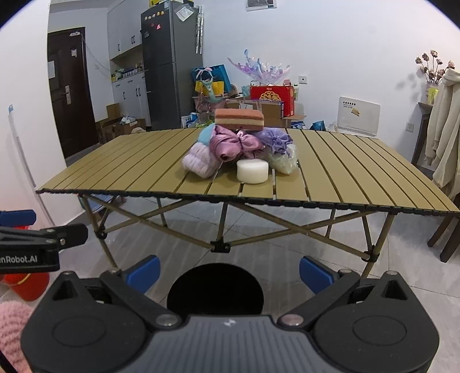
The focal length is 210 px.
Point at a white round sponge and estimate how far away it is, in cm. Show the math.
Location: (252, 171)
Opposite edges: (236, 171), (268, 171)
Size in the image = 268 - 236 = 32 px
Physical size ≈ 6.0 cm
Distance from the camera = focal length * physical size / size in the image = 210 * 6.0 / 32 = 39.4 cm
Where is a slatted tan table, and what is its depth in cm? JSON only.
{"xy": [359, 178], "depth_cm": 40.5}
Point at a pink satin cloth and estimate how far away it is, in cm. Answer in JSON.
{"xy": [234, 143], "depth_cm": 38.4}
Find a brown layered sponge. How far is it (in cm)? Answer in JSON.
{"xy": [239, 118], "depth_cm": 40.2}
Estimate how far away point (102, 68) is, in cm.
252.3
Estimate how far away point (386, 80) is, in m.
1.37
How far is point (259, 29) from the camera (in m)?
1.71
